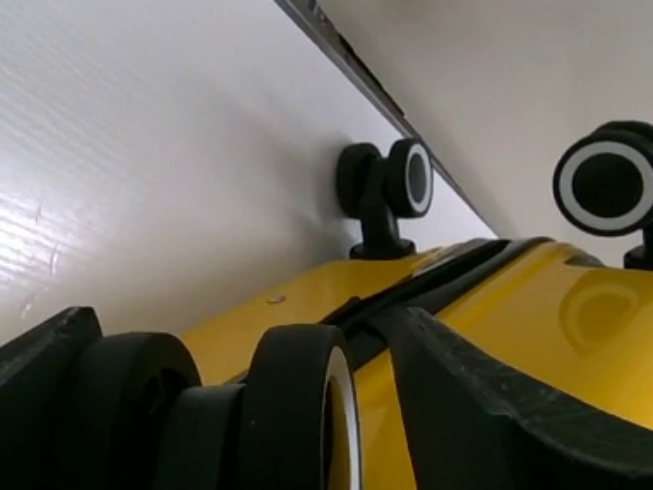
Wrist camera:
Q1. What's the camera depth reading for the point at [305, 333]? Report lengths in cm. Roughly is fine.
A1. Roughly 12 centimetres from the viewpoint.

Q2. Depth estimate for the point at [228, 156], please. Report lengths in cm. Roughly is fine.
A2. Depth: 38 centimetres.

Q3. Could you check which is nearer to the camera, the point at [432, 47] or the point at [410, 110]?
A3. Closer: the point at [432, 47]

Q4. I'm trying to figure out if the point at [597, 215] or the point at [302, 451] is closer to the camera. Which?
A4. The point at [302, 451], by the look of it.

Q5. What is the true 3D distance from the point at [302, 451] to the point at [612, 60]? Report lengths in cm. Roughly is fine.
A5. Somewhere around 39 centimetres.

